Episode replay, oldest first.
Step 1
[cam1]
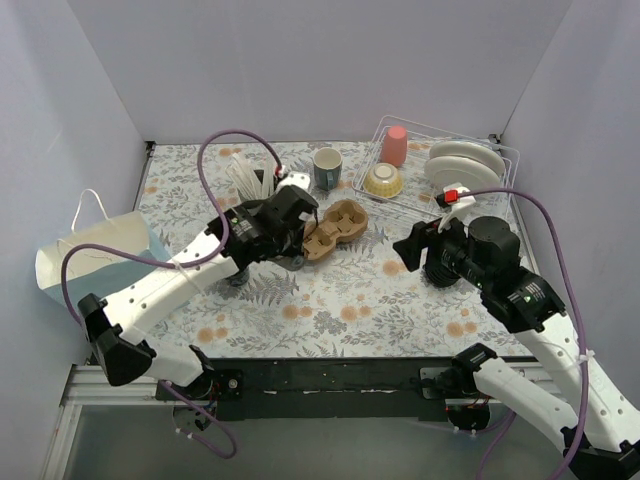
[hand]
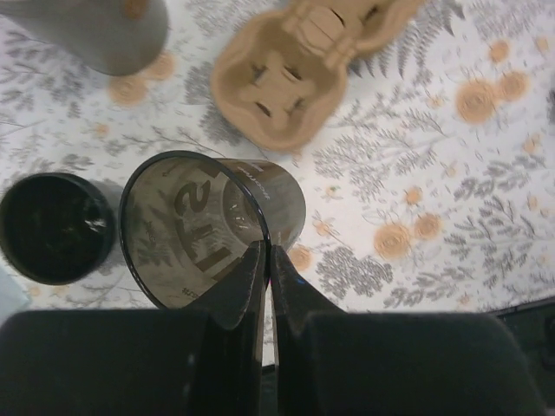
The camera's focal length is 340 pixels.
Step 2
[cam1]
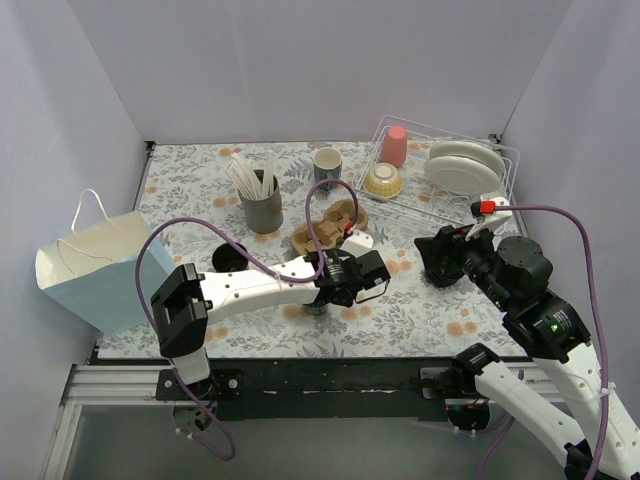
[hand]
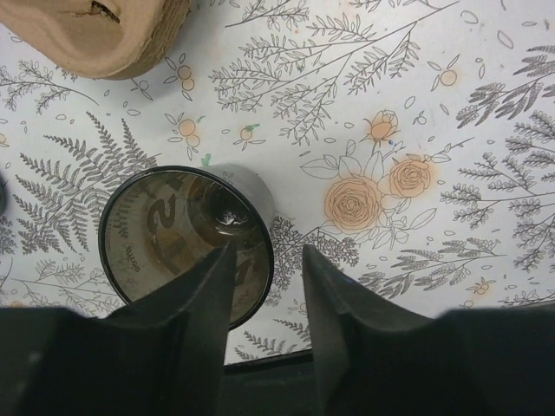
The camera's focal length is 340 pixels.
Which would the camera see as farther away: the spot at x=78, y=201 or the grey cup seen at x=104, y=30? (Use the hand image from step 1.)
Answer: the spot at x=78, y=201
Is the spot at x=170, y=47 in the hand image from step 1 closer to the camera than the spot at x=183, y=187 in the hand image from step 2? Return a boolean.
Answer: false
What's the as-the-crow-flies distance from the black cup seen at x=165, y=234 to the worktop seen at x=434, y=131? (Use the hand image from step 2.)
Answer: about 18.4 centimeters
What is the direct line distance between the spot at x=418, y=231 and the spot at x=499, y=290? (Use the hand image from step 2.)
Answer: about 7.4 centimeters
